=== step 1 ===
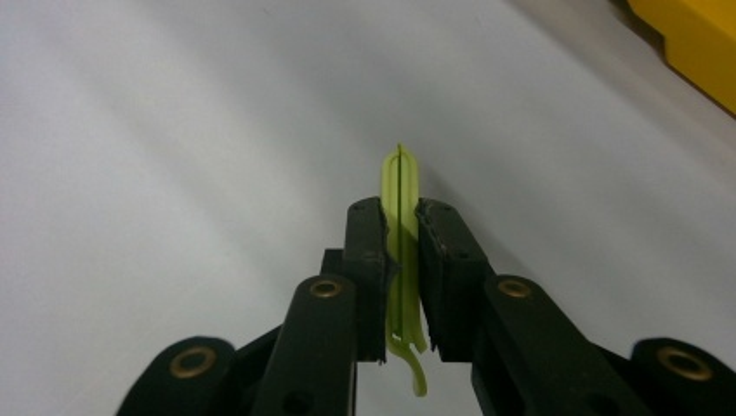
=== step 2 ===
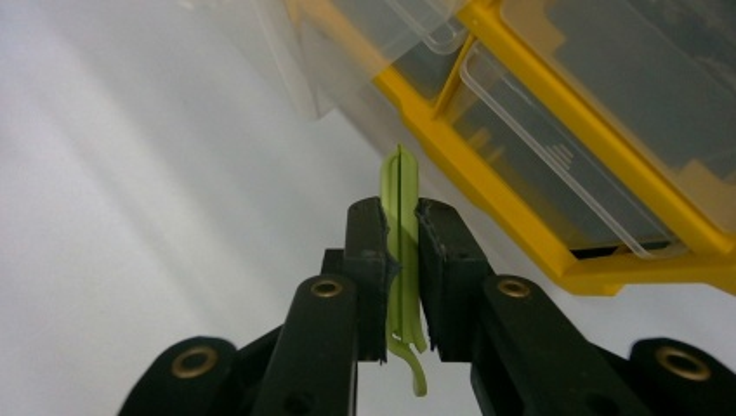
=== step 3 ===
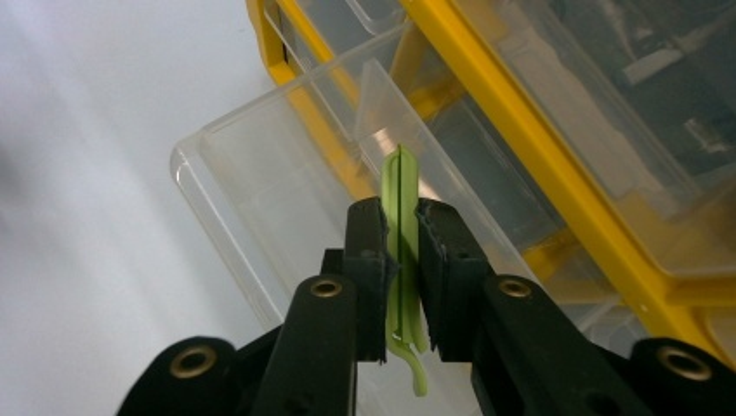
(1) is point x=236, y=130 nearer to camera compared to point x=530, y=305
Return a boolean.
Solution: False
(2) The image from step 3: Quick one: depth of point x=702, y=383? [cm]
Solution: 5.3 centimetres
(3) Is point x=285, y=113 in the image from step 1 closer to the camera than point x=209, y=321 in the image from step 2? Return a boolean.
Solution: True
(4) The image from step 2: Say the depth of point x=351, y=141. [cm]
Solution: 25.8 centimetres
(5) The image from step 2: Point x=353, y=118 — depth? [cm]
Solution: 26.1 centimetres
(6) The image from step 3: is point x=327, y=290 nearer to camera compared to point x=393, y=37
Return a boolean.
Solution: True
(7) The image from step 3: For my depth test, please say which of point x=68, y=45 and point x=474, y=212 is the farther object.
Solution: Point x=68, y=45
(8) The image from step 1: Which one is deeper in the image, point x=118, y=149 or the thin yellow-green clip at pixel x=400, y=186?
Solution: Point x=118, y=149
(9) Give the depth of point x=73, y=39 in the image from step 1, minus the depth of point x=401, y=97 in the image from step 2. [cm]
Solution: -7.8 centimetres
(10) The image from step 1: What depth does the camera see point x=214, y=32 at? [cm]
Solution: 16.1 centimetres
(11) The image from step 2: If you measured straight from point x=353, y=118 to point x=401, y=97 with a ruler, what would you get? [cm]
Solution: 4.0 centimetres
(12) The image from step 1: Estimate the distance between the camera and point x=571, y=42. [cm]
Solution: 15.9 centimetres
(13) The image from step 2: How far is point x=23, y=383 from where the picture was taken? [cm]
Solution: 21.7 centimetres
